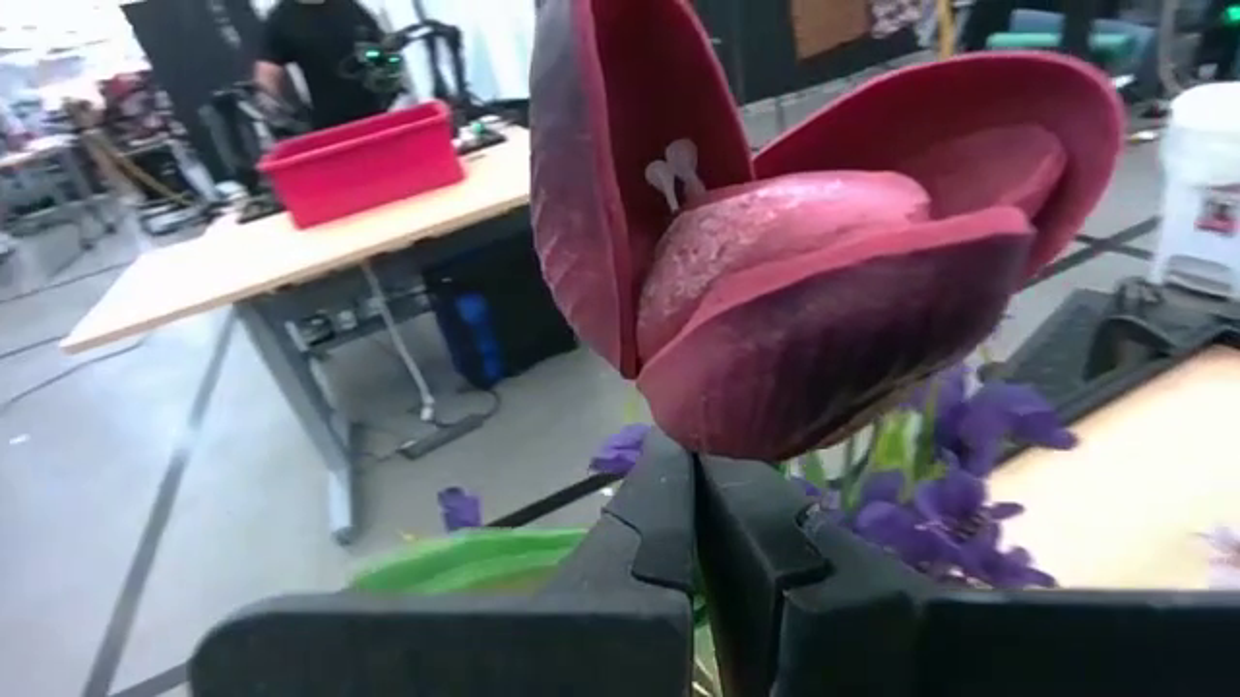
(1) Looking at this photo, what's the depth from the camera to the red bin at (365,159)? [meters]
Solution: 1.756 m
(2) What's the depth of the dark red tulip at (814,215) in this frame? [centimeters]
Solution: 7.0 cm
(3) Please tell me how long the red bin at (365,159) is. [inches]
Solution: 19.8 in
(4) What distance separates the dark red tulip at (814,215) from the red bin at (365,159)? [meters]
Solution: 1.922 m
